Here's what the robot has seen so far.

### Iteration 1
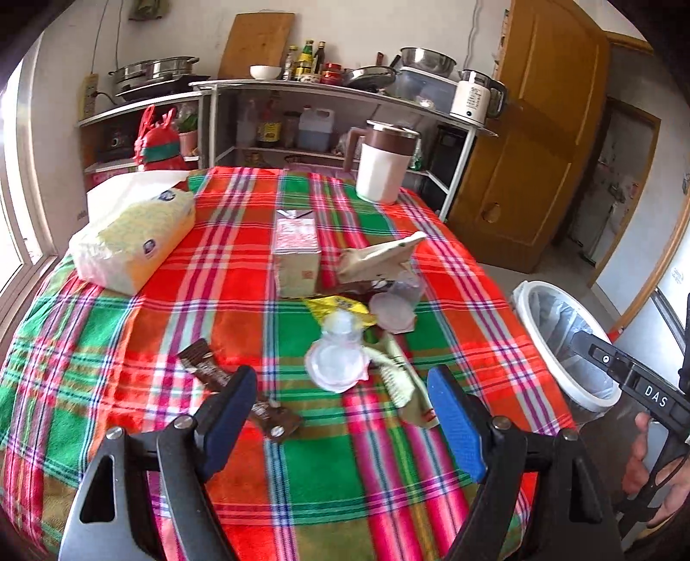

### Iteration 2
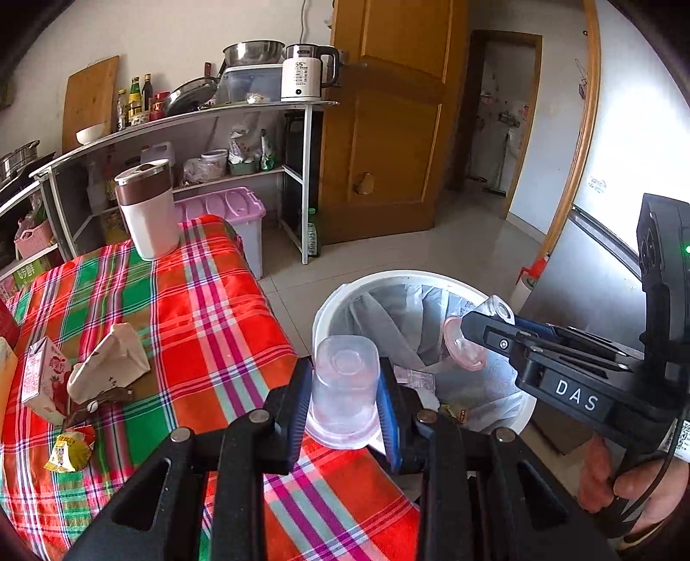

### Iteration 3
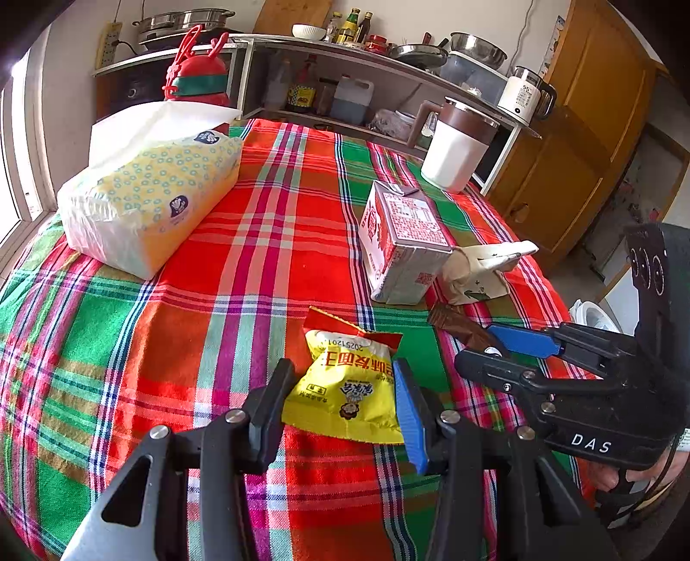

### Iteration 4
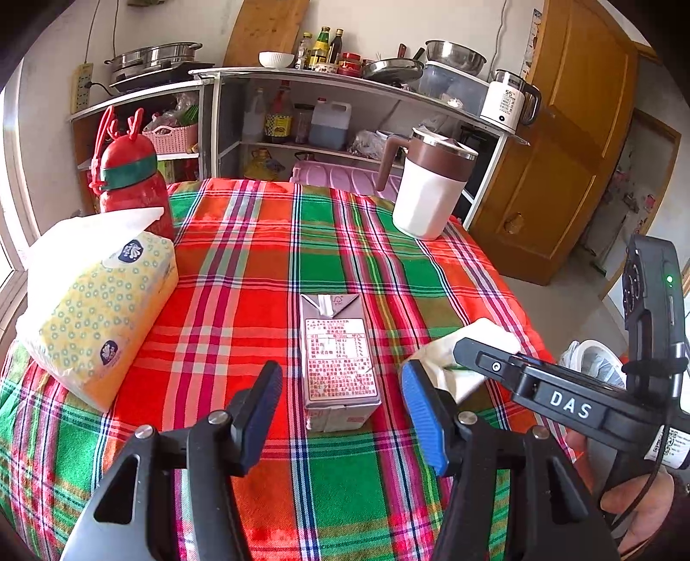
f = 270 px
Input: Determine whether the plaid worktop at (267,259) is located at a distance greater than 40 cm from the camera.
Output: No.
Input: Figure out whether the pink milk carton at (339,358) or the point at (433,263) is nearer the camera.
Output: The pink milk carton at (339,358).
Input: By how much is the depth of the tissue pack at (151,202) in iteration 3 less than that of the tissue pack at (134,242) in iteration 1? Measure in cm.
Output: 7.0 cm.
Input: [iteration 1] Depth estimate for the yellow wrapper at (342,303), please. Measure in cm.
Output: 19.5 cm.
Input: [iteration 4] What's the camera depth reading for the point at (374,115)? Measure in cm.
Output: 102.2 cm.
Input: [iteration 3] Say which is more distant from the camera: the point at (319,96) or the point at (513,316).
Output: The point at (319,96).
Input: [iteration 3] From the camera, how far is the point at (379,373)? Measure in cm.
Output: 10.8 cm.
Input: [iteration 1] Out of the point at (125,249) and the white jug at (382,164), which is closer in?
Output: The point at (125,249).
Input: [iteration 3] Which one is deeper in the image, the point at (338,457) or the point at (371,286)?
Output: The point at (371,286).
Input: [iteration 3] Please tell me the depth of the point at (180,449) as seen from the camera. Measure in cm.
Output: 6.0 cm.
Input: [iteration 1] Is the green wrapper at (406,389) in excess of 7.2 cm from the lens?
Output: Yes.
